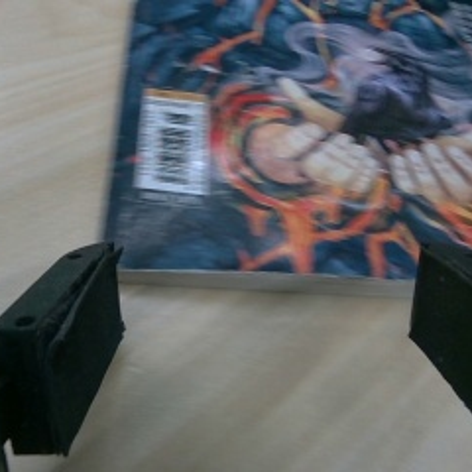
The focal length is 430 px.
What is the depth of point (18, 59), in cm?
14.6
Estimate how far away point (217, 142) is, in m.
0.13
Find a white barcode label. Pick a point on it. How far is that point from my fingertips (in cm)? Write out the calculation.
Where the fingertips would meet: at (270, 264), depth ≈ 11.4 cm
White barcode label: at (172, 142), depth ≈ 13.0 cm
Ahead = object depth - fingertip depth = 13.0 - 11.4 = 1.6 cm
Right of the fingertips ≈ -2.8 cm
Down from the fingertips ≈ -3.6 cm
Distance = sqrt(ahead^2 + right^2 + down^2) = sqrt(1.6^2 + (-2.8)^2 + (-3.6)^2) = 4.8 cm
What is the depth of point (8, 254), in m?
0.12
